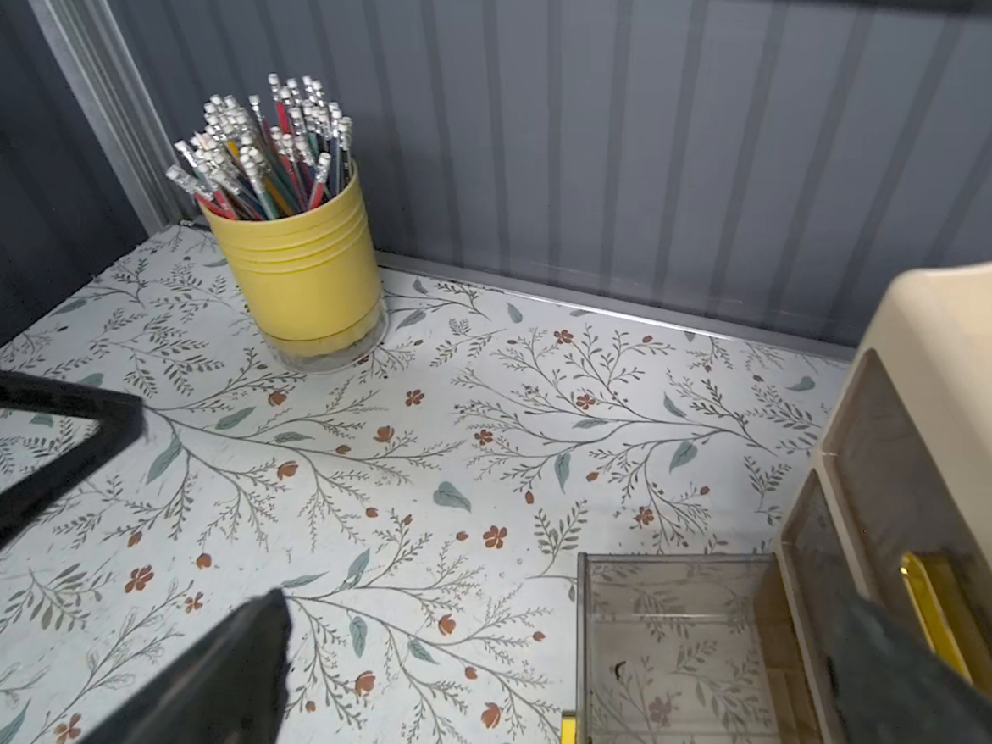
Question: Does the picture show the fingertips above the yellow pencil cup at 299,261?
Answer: no

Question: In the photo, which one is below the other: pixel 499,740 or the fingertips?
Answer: pixel 499,740

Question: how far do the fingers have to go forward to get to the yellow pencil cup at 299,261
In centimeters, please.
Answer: 33.3 centimetres

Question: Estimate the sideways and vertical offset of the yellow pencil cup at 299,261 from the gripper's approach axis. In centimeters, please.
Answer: left: 20.4 centimetres / down: 7.5 centimetres

